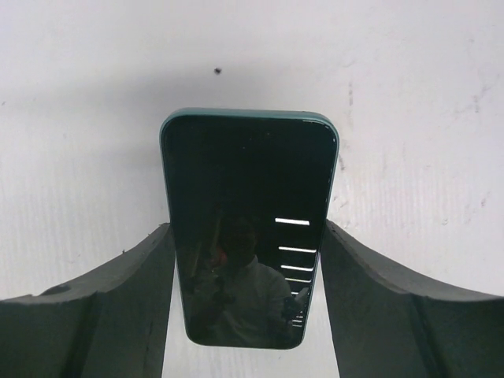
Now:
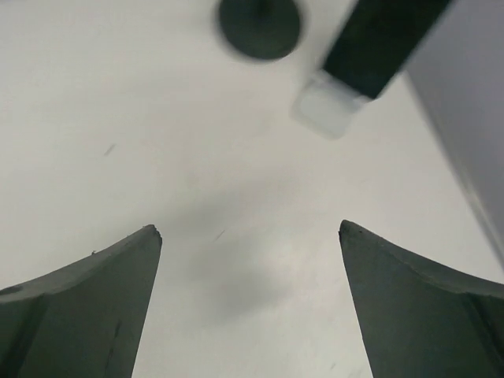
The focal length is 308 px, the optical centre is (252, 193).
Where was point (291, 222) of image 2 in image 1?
[485, 265]
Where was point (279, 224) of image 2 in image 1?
[466, 264]
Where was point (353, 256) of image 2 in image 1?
on the gripper
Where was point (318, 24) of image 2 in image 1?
out of view
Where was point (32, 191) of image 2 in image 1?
[102, 94]
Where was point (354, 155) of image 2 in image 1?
out of view
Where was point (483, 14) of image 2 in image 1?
out of view
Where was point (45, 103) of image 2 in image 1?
out of view
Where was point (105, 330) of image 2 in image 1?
on the gripper
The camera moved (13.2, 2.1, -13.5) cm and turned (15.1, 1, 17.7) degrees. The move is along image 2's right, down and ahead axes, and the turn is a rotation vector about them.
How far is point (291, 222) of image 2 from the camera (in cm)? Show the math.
Match in image 1: (485, 265)
Lens distortion: small
Without the rotation = (485, 265) rotated by (-15.1, -1, -17.7) degrees = (516, 273)
Parallax in x = 516 - 291 = 225 px
Pixels from centre = 516 - 252 = 264 px
Depth = (focal length · move right - pixels from centre · move ahead) / parallax = (308 · 13.2 - 264 · (-13.5)) / 225 = (4065.6 - (-3564)) / 225 = 7629.6 / 225 = 33.9 cm
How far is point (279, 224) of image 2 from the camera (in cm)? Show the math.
Match in image 1: (466, 264)
Lens distortion: small
Without the rotation = (466, 264) rotated by (-15.1, -1, -17.7) degrees = (498, 279)
Parallax in x = 498 - 279 = 219 px
Pixels from centre = 498 - 252 = 246 px
Depth = (focal length · move right - pixels from centre · move ahead) / parallax = (308 · 13.2 - 246 · (-13.5)) / 219 = (4065.6 - (-3321)) / 219 = 7386.6 / 219 = 33.7 cm
